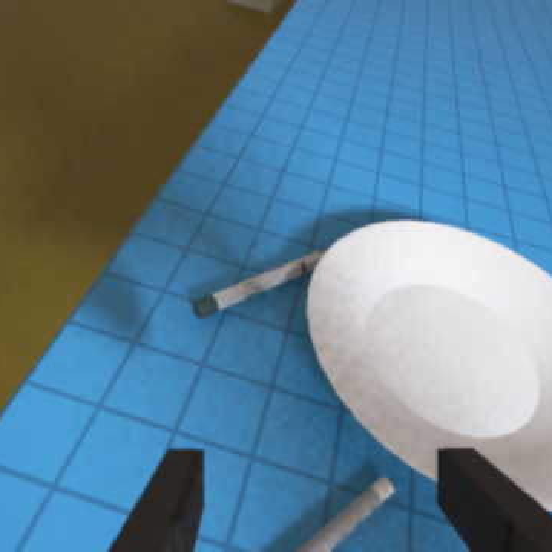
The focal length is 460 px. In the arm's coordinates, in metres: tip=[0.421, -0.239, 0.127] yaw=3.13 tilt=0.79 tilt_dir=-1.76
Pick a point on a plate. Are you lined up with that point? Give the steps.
Plate: pixel (473, 359)
Going straight down, the gripper lands at: (277, 532)
Error right in the image ≈ 0.116 m
Error up in the image ≈ 0.092 m
Image right, in the arm's axes = (cos(yaw), sin(yaw)) = (cos(3.13), sin(3.13)) = (-1.000, 0.012)
Image up, in the arm's axes = (-sin(yaw), cos(yaw)) = (-0.012, -1.000)
Move = error right × image right + error up × image up = 0.116 × (-1.000, 0.012) + 0.092 × (-0.012, -1.000) = (-0.117, -0.091) m
Goal = tip + move = (0.421, -0.239) + (-0.117, -0.091) = (0.304, -0.330) m
Length of the move = √((-0.117)² + (-0.091)²) = 0.148 m
Lined up (within 0.02 m)? 0.148 ≥ 0.02, so no
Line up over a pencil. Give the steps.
Pencil: pixel (255, 285)
Going straight down, the gripper lands at: (277, 532)
Error right in the image ≈ -0.011 m
Error up in the image ≈ 0.126 m
Image right, in the arm's axes = (cos(yaw), sin(yaw)) = (cos(3.13), sin(3.13)) = (-1.000, 0.012)
Image up, in the arm's axes = (-sin(yaw), cos(yaw)) = (-0.012, -1.000)
Move = error right × image right + error up × image up = -0.011 × (-1.000, 0.012) + 0.126 × (-0.012, -1.000) = (0.009, -0.126) m
Goal = tip + move = (0.421, -0.239) + (0.009, -0.126) = (0.430, -0.365) m
Length of the move = √(0.009² + (-0.126)²) = 0.126 m
Lined up before the move (within 0.02 m)? 0.126 ≥ 0.02, so no
